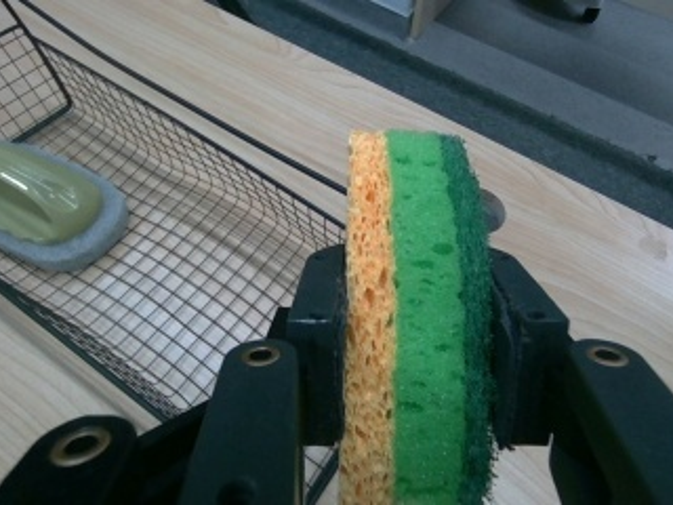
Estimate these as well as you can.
1. For the surface at (255,177) and the sponge near (419,316), whose distance to the camera is larger? Use a full sentence.
As for the surface at (255,177) and the sponge near (419,316), the farther away is the surface at (255,177).
2. Compare the surface at (615,398) with the surface at (392,118): which one is closer to the camera? Use a full sentence.
Between the surface at (615,398) and the surface at (392,118), the one closer to the camera is the surface at (615,398).
3. Estimate how far from the lens the surface at (421,74) is. Use a full sentence.
The surface at (421,74) has a depth from the camera of 1.388m.
4. Find the real distance, not the image one, between the sponge near (419,316) and the surface at (592,152). Tell me briefly.
The sponge near (419,316) and the surface at (592,152) are 1.401m apart.
5. What distance is the surface at (543,268) from the camera at? Use a full sentence.
Relative to the camera, the surface at (543,268) sits at a depth of 0.360m.
